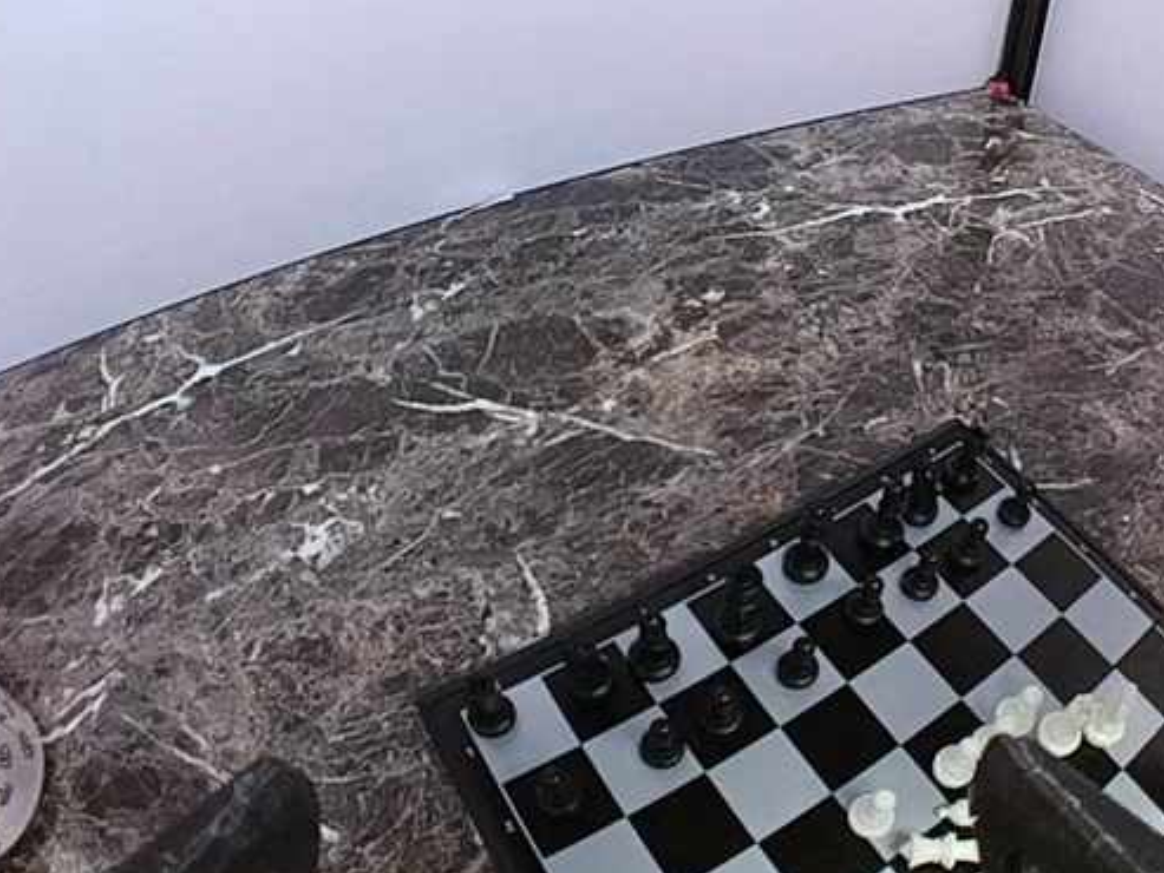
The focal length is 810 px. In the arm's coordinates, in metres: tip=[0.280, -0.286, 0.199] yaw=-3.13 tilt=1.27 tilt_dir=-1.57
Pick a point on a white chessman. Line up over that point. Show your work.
White chessman: pixel (945, 850)
Spot straight below the gripper: below the picture
Offset right in the picture ~ 0.098 m
Offset up in the picture ~ 0.029 m
Picture right, in the arm's axes = (cos(yaw), sin(yaw)) = (cos(-3.13), sin(-3.13)) = (-1.000, -0.012)
Picture up, in the arm's axes = (-sin(yaw), cos(yaw)) = (0.012, -1.000)
Move = offset right * picture right + offset up * picture up = 0.098 * (-1.000, -0.012) + 0.029 * (0.012, -1.000) = (-0.098, -0.030) m
Target = tip + move = (0.280, -0.286) + (-0.098, -0.030) = (0.182, -0.316) m
Distance to move = sqrt((-0.098)**2 + (-0.030)**2) = 0.102 m
Already lined up (within 0.02 m)? 0.102 >= 0.02, so no
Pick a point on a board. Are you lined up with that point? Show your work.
Board: pixel (714, 845)
Spot straight below the gripper: below the picture
Offset right in the picture ~ 0.024 m
Offset up in the picture ~ 0.042 m
Picture right, in the arm's axes = (cos(yaw), sin(yaw)) = (cos(-3.13), sin(-3.13)) = (-1.000, -0.012)
Picture up, in the arm's axes = (-sin(yaw), cos(yaw)) = (0.012, -1.000)
Move = offset right * picture right + offset up * picture up = 0.024 * (-1.000, -0.012) + 0.042 * (0.012, -1.000) = (-0.023, -0.042) m
Target = tip + move = (0.280, -0.286) + (-0.023, -0.042) = (0.257, -0.328) m
Distance to move = sqrt((-0.023)**2 + (-0.042)**2) = 0.048 m
Lined up (within 0.02 m)? 0.048 >= 0.02, so no
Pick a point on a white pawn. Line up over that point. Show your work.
White pawn: pixel (872, 815)
Spot straight below the gripper: below the picture
Offset right in the picture ~ 0.077 m
Offset up in the picture ~ 0.045 m
Picture right, in the arm's axes = (cos(yaw), sin(yaw)) = (cos(-3.13), sin(-3.13)) = (-1.000, -0.012)
Picture up, in the arm's axes = (-sin(yaw), cos(yaw)) = (0.012, -1.000)
Move = offset right * picture right + offset up * picture up = 0.077 * (-1.000, -0.012) + 0.045 * (0.012, -1.000) = (-0.076, -0.046) m
Target = tip + move = (0.280, -0.286) + (-0.076, -0.046) = (0.204, -0.332) m
Distance to move = sqrt((-0.076)**2 + (-0.046)**2) = 0.089 m
Already lined up (within 0.02 m)? 0.089 >= 0.02, so no
